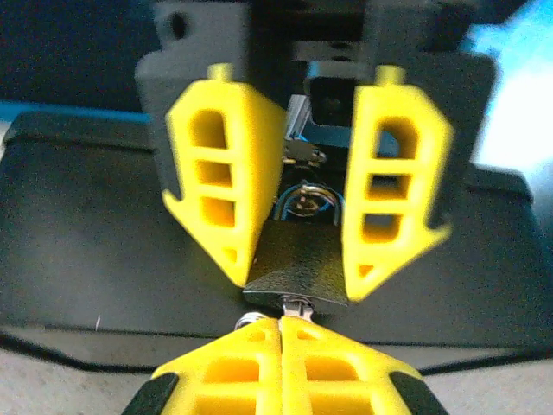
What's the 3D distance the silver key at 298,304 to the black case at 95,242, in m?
~0.075 m.
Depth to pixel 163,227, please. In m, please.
~0.126 m.
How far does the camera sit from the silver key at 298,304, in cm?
~10.2 cm.
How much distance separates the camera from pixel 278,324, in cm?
~8.6 cm.
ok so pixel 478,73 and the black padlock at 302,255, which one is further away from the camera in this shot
The black padlock at 302,255.
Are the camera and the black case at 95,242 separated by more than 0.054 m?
Yes.
